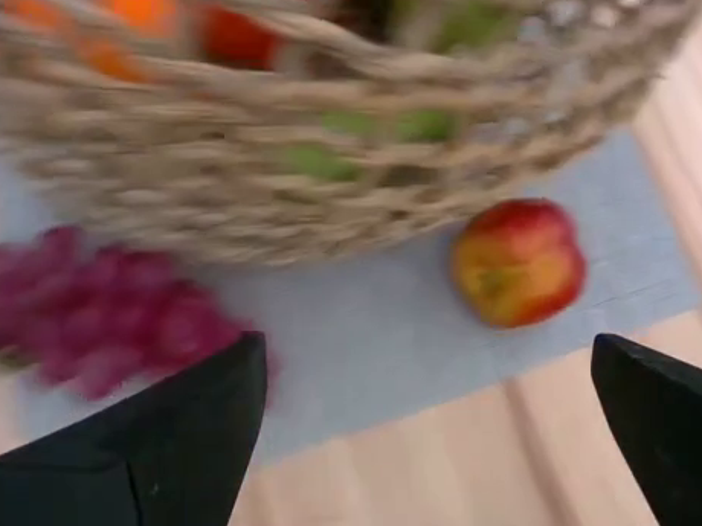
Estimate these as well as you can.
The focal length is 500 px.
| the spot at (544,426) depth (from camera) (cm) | 25.0 |
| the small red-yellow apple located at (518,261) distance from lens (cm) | 22.0 |
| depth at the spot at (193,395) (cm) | 7.7 |
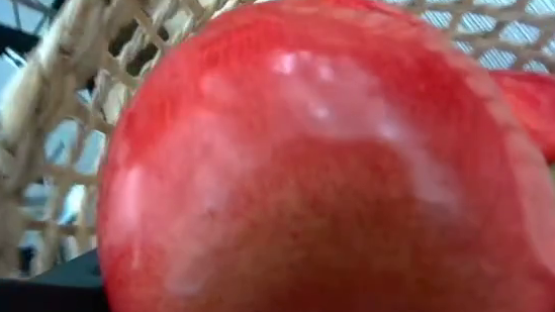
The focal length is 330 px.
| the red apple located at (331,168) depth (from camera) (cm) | 5.6 |
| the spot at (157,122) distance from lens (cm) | 6.3 |
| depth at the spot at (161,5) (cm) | 14.3 |
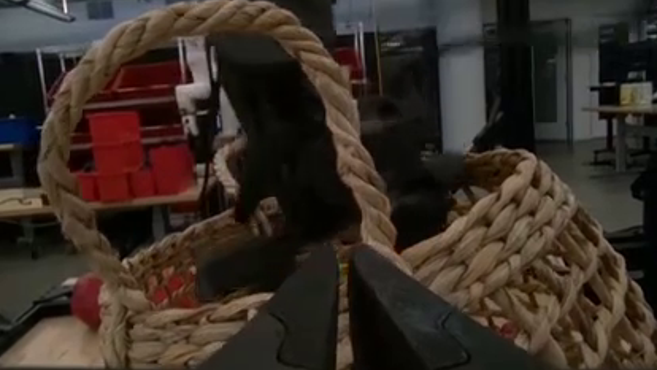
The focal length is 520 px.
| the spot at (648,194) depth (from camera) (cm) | 86.5 |
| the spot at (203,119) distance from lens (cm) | 225.8 |
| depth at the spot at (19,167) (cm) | 375.9 |
